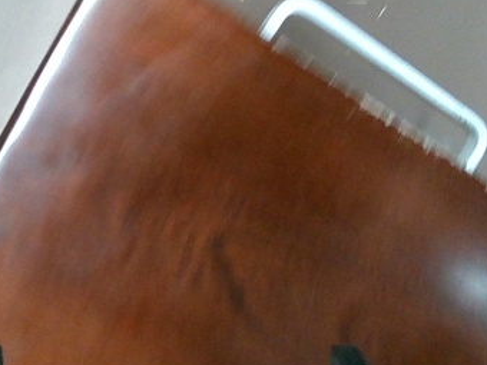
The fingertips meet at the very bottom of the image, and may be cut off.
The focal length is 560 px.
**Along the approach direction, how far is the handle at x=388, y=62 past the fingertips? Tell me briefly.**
33.7 cm along the approach axis.

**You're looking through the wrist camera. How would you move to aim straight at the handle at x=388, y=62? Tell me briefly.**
That's 17.5 cm right and 11.2 cm up.

